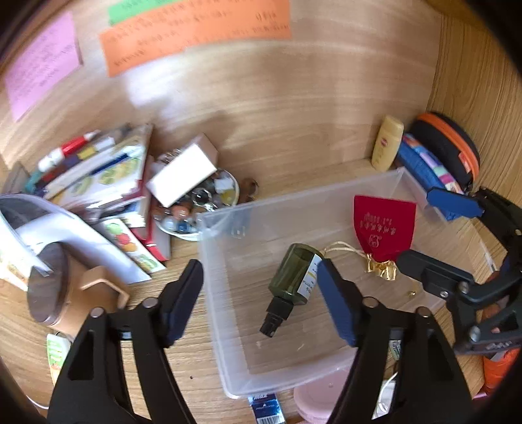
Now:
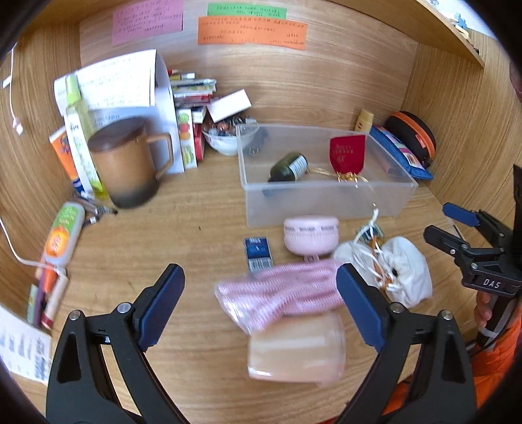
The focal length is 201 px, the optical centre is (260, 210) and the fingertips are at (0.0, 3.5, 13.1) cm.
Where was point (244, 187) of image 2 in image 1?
[228, 392]
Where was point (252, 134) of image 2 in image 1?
[227, 219]
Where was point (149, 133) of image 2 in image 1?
[81, 263]
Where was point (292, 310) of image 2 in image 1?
out of view
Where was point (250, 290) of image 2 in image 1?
out of view
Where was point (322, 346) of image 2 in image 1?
out of view
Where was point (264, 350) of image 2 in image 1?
out of view
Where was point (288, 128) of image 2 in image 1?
[284, 201]
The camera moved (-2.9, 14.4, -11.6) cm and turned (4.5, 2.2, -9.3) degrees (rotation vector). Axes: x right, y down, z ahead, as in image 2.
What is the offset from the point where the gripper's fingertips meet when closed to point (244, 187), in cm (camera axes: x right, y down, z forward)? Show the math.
Same point in image 1: (228, 392)
Lens distortion: too large to triangulate
Depth by eye: about 19.1 cm
Right of the camera = (x - centre x) * depth / focal length = (244 - 260) * 19.1 / 201 = -1.5 cm
Down from the camera = (y - centre y) * depth / focal length = (187 - 210) * 19.1 / 201 = -2.2 cm
From the fingertips = (right, down, depth) - fingertips = (-1.5, -2.2, 19.1) - (0.0, 3.5, 13.1) = (-1.5, -5.7, 6.0) cm
Between the fingers? no
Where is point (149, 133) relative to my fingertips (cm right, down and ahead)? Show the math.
Same point in image 1: (81, 263)
Lens distortion: too large to triangulate
Depth by eye: about 24.9 cm
Right of the camera: about -16.5 cm
Down from the camera: about -11.4 cm
From the fingertips = (right, down, depth) - fingertips = (-16.5, -11.4, 24.9) - (0.0, 3.5, 13.1) = (-16.5, -14.9, 11.8) cm
Between the fingers? no
